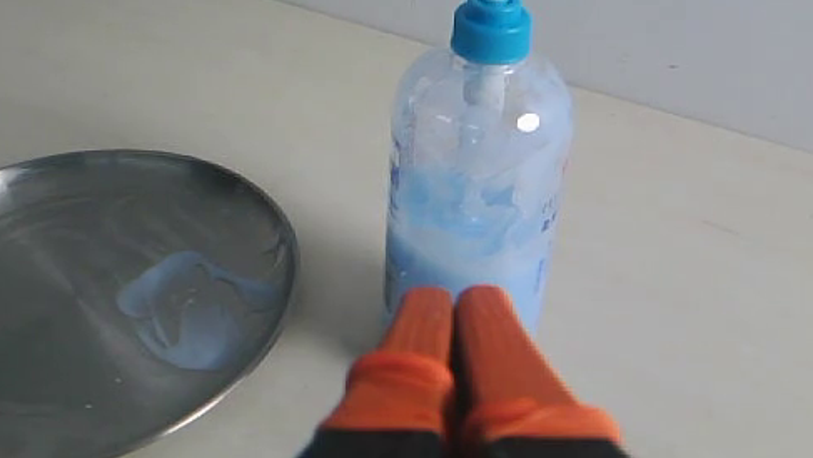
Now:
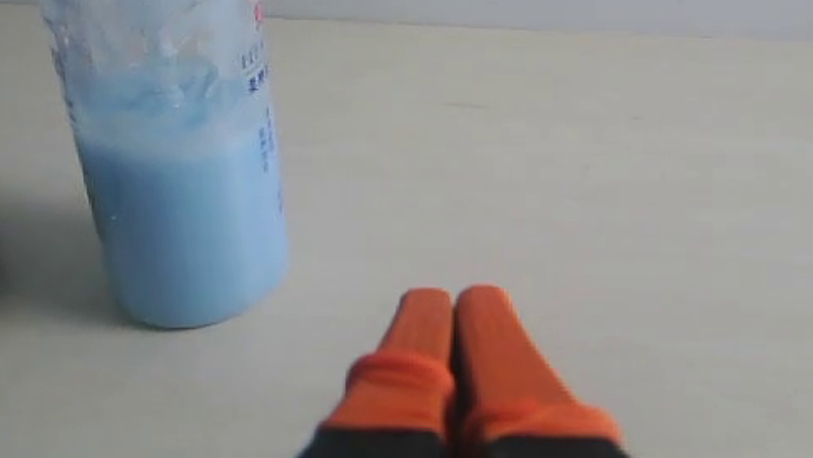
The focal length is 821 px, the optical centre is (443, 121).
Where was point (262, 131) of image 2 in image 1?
[542, 260]
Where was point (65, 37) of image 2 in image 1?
[406, 157]
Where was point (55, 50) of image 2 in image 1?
[395, 164]
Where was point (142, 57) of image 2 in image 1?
[463, 192]
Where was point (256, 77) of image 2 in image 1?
[550, 218]
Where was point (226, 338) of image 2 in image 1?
hidden
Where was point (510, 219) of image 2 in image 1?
[749, 377]
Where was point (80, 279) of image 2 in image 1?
[358, 321]
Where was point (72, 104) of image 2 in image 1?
[395, 205]
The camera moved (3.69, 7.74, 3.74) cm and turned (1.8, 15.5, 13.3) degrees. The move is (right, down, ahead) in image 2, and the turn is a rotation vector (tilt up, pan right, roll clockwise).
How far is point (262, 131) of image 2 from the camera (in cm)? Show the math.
Match in image 1: (542, 260)
Lens distortion: small
Without the rotation = (542, 260) rotated by (-1.8, -15.5, -13.3) degrees = (353, 286)
Parallax in y = 286 - 131 = 155 px
Pixels from centre = 286 - 121 = 165 px
Depth = (focal length × move down - pixels from centre × move ahead) / parallax = (821 × 7.74 - 165 × 3.74) / 155 = (6354.54 - 617.1) / 155 = 5737.44 / 155 = 37.0 cm
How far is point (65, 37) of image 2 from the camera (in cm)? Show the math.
Match in image 1: (406, 157)
Lens distortion: small
Without the rotation = (406, 157) rotated by (-1.8, -15.5, -13.3) degrees = (190, 220)
Parallax in y = 220 - 37 = 183 px
Pixels from centre = 220 - 121 = 99 px
Depth = (focal length × move down - pixels from centre × move ahead) / parallax = (821 × 7.74 - 99 × 3.74) / 183 = (6354.54 - 370.26) / 183 = 5984.28 / 183 = 32.7 cm
